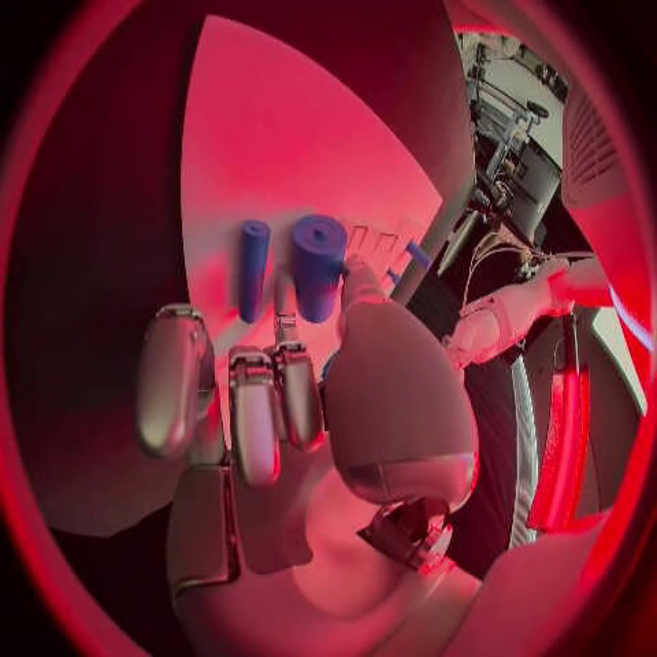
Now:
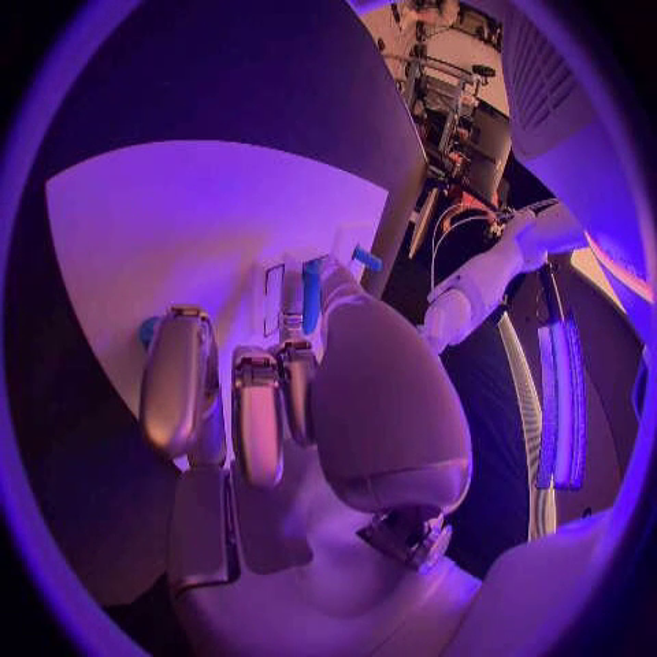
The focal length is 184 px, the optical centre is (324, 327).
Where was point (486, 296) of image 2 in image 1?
[514, 326]
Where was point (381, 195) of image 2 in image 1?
[436, 198]
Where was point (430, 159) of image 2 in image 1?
[478, 181]
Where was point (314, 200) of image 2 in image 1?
[392, 178]
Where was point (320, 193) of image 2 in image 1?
[398, 174]
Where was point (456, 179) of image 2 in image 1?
[500, 209]
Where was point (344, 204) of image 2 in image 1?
[410, 194]
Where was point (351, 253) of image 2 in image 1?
[405, 244]
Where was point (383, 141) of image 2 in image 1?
[448, 149]
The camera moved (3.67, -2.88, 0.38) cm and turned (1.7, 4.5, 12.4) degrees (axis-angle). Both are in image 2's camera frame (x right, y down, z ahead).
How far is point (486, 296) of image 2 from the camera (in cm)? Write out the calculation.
In image 1: (514, 326)
Lens distortion: too large to triangulate
Depth by eye ≈ 30.4 cm
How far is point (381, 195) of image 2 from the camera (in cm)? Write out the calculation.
In image 1: (436, 198)
Lens distortion: too large to triangulate
Depth by eye ≈ 27.5 cm
